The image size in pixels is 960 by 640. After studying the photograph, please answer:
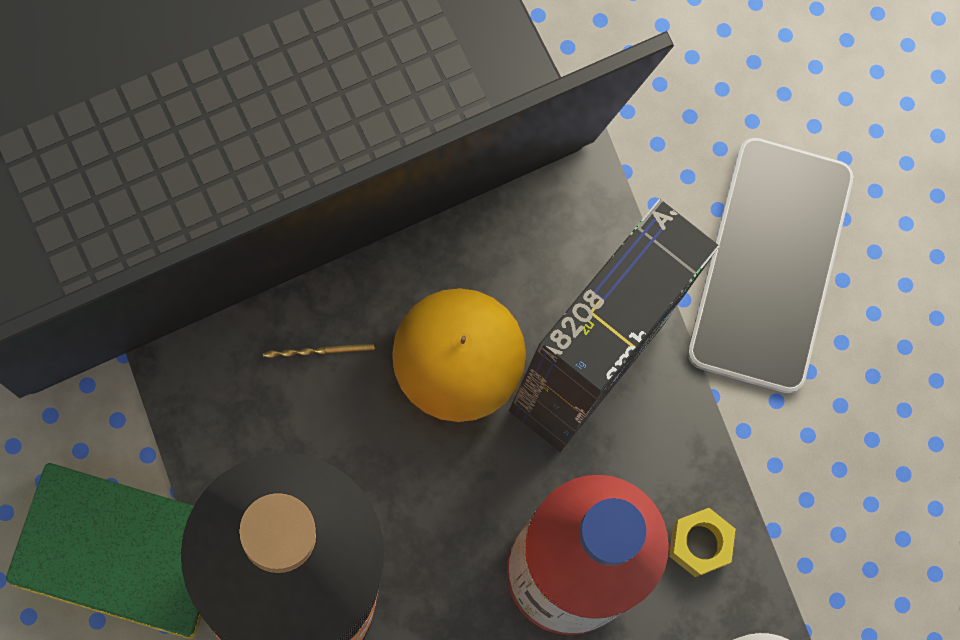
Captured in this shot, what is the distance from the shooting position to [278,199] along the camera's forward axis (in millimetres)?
1140

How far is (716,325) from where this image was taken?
1146 millimetres

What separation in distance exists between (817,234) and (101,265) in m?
0.407

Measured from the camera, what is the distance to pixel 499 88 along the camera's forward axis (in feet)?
3.822

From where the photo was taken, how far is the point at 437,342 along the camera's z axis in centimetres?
107.4

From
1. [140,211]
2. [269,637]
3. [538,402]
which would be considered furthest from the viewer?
[140,211]

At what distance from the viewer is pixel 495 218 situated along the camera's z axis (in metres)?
1.160

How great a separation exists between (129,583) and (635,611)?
276 millimetres

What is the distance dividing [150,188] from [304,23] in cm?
13.2

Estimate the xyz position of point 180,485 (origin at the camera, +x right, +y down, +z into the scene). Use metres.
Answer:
(-0.165, 0.091, 1.113)

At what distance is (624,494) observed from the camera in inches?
38.56

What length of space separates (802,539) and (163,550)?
354mm

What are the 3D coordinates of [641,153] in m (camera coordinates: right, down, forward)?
(0.094, -0.097, 1.176)

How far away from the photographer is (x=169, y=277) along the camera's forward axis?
0.935 metres

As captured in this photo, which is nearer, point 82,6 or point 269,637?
point 269,637

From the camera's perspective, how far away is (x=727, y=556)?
1108 millimetres

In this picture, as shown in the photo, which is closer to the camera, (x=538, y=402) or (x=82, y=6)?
(x=538, y=402)
